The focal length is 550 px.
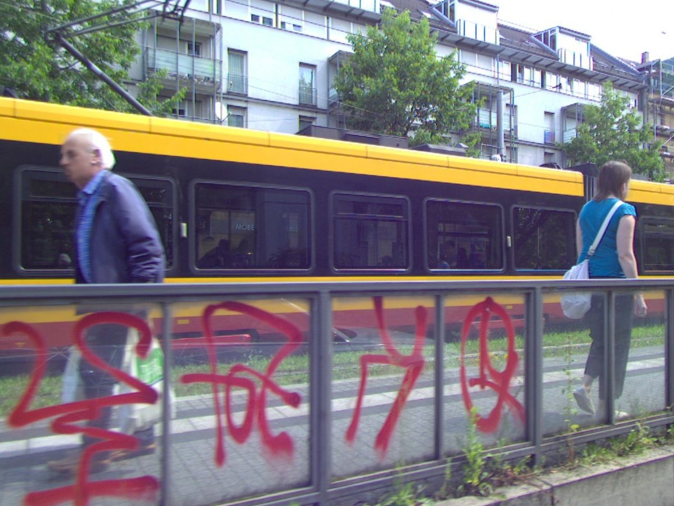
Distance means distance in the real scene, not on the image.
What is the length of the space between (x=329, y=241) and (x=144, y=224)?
19.3 feet

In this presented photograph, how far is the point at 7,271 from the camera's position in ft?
22.6

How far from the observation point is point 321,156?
8.66 m

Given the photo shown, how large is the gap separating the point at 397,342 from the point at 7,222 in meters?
5.76

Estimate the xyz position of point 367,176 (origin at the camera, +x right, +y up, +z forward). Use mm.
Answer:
(499, 1189, 8961)

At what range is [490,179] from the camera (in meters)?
10.2

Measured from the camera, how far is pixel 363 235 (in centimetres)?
1125

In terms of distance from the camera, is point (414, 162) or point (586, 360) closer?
point (586, 360)

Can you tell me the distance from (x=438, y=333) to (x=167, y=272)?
144cm

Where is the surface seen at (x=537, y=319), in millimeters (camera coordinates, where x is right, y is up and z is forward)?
(1021, -326, 2754)

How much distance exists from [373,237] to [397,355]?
3.29 m

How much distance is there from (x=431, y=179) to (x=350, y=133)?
160 centimetres

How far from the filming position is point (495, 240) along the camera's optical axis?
1351cm

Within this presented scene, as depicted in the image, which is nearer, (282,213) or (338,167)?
(338,167)

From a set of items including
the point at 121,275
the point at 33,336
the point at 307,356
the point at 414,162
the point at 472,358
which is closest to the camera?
the point at 121,275

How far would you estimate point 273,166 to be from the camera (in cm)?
823

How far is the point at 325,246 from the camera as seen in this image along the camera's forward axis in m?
8.62

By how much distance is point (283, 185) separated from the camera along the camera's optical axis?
829 centimetres

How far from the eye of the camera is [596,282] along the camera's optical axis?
3.46 m

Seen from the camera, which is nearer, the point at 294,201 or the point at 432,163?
the point at 432,163

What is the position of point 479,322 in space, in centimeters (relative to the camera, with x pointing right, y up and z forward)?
(69, -32, 261)

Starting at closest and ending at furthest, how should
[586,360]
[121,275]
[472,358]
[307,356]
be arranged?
[121,275] < [586,360] < [472,358] < [307,356]

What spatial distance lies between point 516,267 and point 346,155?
13.2 ft
